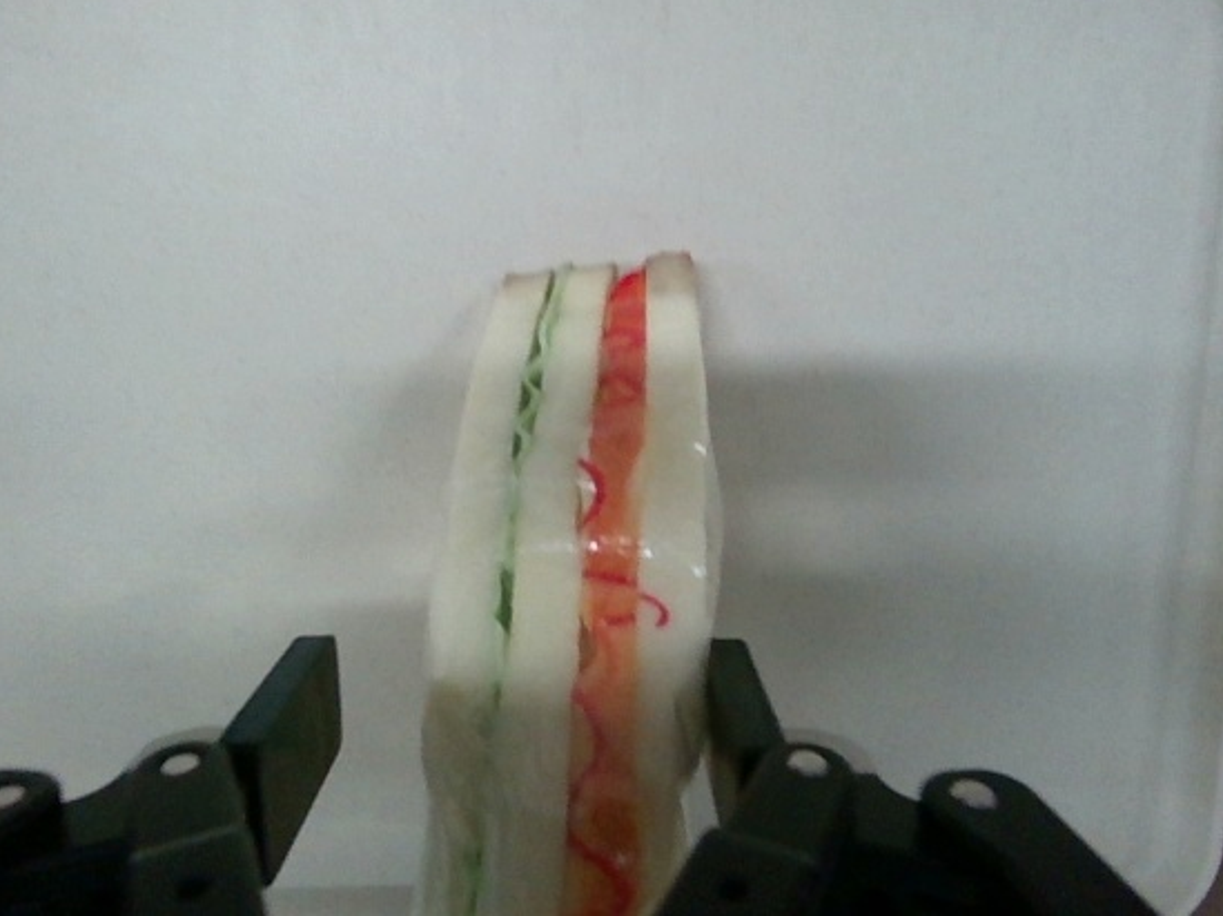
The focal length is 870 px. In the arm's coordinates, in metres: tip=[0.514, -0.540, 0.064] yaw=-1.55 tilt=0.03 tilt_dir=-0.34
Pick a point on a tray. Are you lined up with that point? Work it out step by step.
Tray: pixel (214, 163)
Where the gripper would land: (525, 669)
Offset right in the image ≈ -0.075 m
Offset up in the image ≈ 0.101 m
Image right, in the arm's axes = (cos(yaw), sin(yaw)) = (cos(-1.55), sin(-1.55)) = (0.021, -1.000)
Image up, in the arm's axes = (-sin(yaw), cos(yaw)) = (1.000, 0.021)
Move = offset right × image right + offset up × image up = -0.075 × (0.021, -1.000) + 0.101 × (1.000, 0.021) = (0.099, 0.077) m
Goal = tip + move = (0.514, -0.540) + (0.099, 0.077) = (0.613, -0.463) m
Distance to move = √(0.099² + 0.077²) = 0.125 m
Lined up (within 0.02 m)? 0.125 ≥ 0.02, so no
